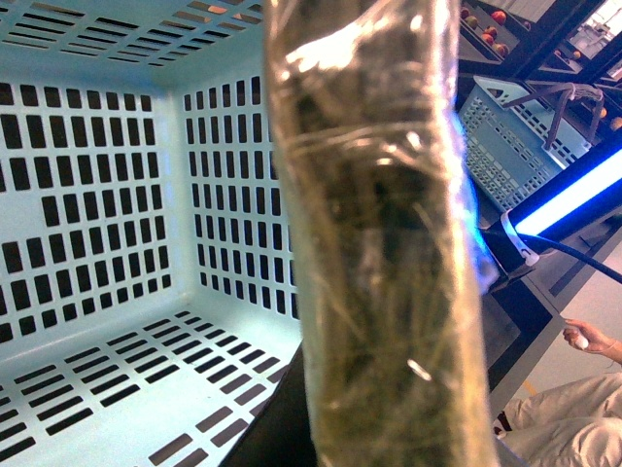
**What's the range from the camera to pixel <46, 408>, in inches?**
9.1in

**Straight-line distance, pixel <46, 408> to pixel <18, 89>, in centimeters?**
19.7cm

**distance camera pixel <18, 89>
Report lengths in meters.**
0.241m

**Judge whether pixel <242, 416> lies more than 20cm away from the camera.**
Yes

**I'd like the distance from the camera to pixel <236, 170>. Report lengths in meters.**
0.284m

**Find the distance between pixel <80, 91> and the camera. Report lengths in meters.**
0.256m

